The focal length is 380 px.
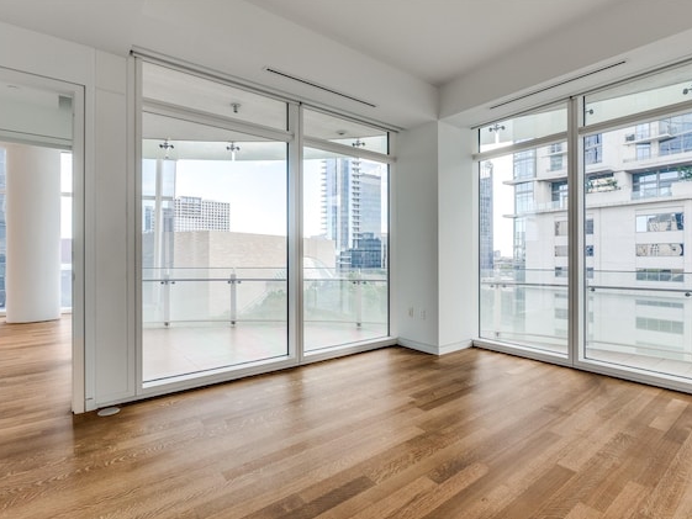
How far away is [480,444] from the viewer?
7.55 feet

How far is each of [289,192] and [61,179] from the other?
5739 mm

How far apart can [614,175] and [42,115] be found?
5.74 m

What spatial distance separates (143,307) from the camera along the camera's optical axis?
3233mm

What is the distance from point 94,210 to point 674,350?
16.9 ft

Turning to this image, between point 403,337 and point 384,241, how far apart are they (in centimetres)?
129

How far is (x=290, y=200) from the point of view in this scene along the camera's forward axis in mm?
4038

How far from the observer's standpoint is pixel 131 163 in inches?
120

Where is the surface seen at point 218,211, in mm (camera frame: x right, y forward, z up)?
(-1229, 3704, 469)

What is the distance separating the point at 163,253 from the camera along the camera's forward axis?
3.43 metres

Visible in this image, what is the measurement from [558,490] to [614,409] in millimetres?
1351

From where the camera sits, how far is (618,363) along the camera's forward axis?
362 cm

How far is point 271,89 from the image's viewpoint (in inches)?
147

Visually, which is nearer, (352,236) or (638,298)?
(638,298)

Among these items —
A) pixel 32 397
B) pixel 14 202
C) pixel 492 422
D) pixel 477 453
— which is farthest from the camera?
pixel 14 202

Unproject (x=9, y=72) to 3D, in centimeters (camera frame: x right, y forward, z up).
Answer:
(-227, 263, 127)

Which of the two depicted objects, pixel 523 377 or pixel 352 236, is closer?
pixel 523 377

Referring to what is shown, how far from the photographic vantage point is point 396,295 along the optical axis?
16.4 feet

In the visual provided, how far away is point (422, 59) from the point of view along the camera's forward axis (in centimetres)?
392

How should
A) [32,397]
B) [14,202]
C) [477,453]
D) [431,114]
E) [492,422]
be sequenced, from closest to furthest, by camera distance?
[477,453]
[492,422]
[32,397]
[431,114]
[14,202]

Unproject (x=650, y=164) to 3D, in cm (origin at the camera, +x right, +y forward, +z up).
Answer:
(290, 344, 90)

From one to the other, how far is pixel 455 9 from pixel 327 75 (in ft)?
4.07

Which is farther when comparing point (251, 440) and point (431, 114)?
point (431, 114)
